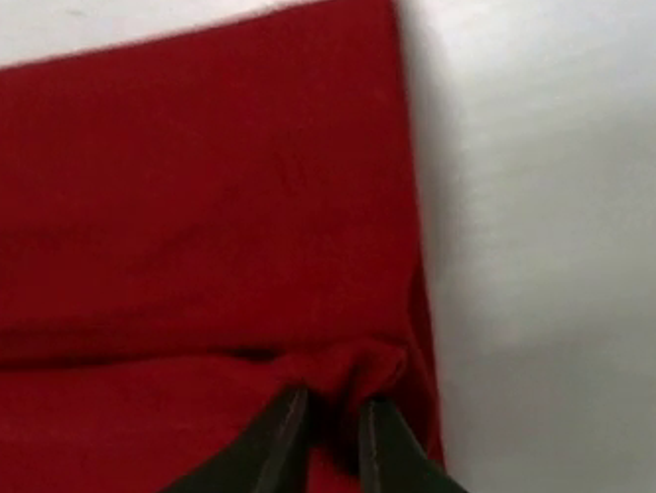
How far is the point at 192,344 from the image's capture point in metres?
0.179

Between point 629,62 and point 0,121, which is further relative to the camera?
point 0,121

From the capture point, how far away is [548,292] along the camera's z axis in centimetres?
16.7

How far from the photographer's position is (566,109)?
0.511ft

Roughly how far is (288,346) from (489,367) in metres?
0.046

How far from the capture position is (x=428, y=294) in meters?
0.169

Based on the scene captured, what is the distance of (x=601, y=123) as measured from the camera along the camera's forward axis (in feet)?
0.507

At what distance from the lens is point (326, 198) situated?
0.167 m

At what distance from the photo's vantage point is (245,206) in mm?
171

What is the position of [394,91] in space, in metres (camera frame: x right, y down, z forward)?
(0.014, -0.031, 0.160)

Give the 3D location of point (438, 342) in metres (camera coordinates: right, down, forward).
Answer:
(0.026, 0.022, 0.177)

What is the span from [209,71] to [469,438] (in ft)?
0.336

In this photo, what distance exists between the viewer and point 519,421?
0.581 ft

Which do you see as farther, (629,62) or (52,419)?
(52,419)

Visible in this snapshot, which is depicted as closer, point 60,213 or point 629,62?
point 629,62

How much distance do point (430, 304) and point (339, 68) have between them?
0.181 ft

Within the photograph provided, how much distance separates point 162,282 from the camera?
17.7cm

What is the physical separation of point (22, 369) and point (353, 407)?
0.085m

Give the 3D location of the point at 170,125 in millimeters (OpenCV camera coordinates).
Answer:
(-34, -26, 172)

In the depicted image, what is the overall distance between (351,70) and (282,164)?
0.024m

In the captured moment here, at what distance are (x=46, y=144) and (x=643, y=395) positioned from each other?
14.6 cm
